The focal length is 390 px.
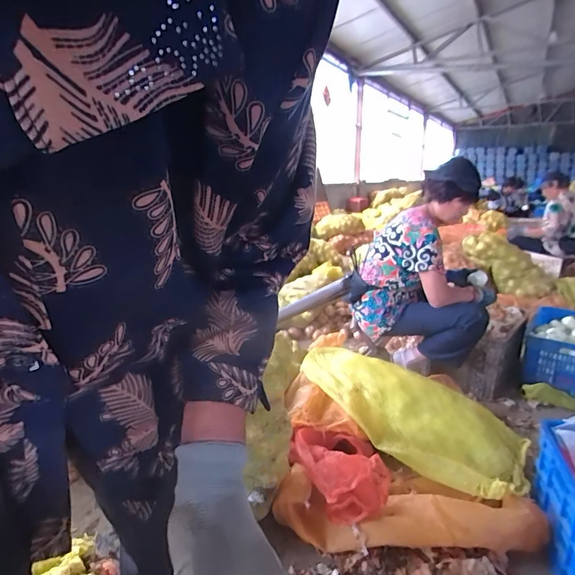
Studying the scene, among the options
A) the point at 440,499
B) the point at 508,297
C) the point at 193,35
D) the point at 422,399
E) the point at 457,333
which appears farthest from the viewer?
the point at 508,297

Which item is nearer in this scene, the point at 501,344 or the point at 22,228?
the point at 22,228

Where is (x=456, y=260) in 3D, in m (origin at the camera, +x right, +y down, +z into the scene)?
(1.167, -0.186, 2.678)

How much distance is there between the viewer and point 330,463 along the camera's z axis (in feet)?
3.559

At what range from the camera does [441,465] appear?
108.1 centimetres

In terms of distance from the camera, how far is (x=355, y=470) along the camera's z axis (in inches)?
40.92

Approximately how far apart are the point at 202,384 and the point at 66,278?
0.197 m

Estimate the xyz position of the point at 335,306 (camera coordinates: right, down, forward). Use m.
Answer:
(0.310, 0.123, 2.522)

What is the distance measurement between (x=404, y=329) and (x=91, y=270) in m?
1.674

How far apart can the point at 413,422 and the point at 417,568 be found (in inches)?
15.70

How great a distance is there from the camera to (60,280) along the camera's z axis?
0.154 metres

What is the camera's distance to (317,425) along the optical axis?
128.6 centimetres

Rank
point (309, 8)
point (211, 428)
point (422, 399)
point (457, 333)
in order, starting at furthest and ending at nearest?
point (457, 333) > point (422, 399) > point (211, 428) > point (309, 8)

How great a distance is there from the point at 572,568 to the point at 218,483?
102.7cm

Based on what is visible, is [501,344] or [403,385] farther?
[501,344]

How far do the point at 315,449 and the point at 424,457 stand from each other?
1.041ft

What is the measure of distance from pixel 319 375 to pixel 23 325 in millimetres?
1358

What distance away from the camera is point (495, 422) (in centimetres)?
125.3

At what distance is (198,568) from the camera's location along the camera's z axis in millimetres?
227

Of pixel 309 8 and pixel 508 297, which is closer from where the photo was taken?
pixel 309 8

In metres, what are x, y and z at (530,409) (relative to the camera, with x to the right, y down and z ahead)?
(1.007, 0.504, 1.607)

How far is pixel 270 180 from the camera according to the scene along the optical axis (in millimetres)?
232

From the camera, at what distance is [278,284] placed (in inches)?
13.25
